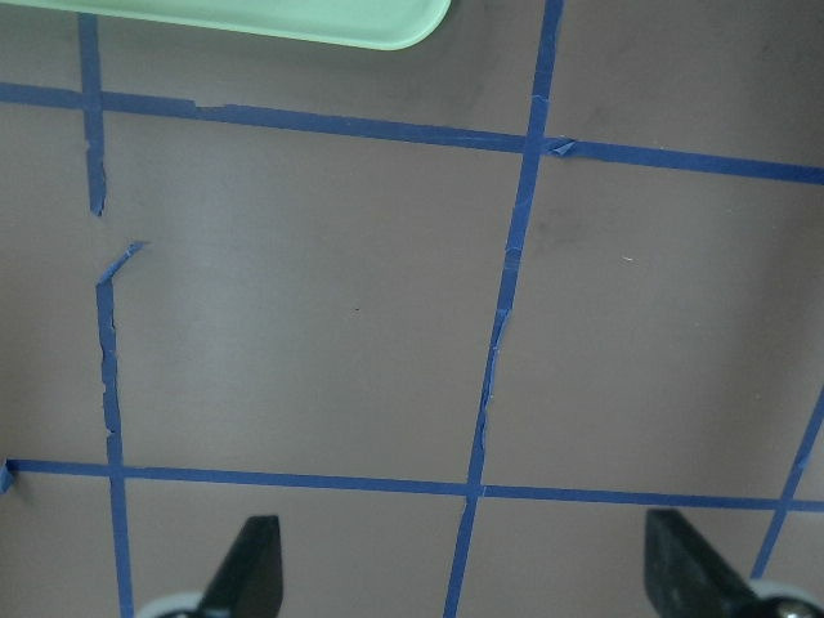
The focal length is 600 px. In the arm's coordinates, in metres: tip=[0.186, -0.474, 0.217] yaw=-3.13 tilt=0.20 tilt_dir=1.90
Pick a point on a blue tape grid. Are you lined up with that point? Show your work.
Blue tape grid: pixel (93, 102)
Going straight down, the gripper lands at: (413, 302)
Gap right in the picture ≈ -0.171 m
Gap up in the picture ≈ 0.123 m
Picture right, in the arm's axes = (cos(yaw), sin(yaw)) = (cos(-3.13), sin(-3.13)) = (-1.000, -0.012)
Picture up, in the arm's axes = (-sin(yaw), cos(yaw)) = (0.012, -1.000)
Move = gap right * picture right + gap up * picture up = -0.171 * (-1.000, -0.012) + 0.123 * (0.012, -1.000) = (0.172, -0.121) m
Target = tip + move = (0.186, -0.474) + (0.172, -0.121) = (0.358, -0.595) m
Distance to move = sqrt(0.172^2 + (-0.121)^2) = 0.210 m
Lined up (within 0.02 m)? 0.210 >= 0.02, so no
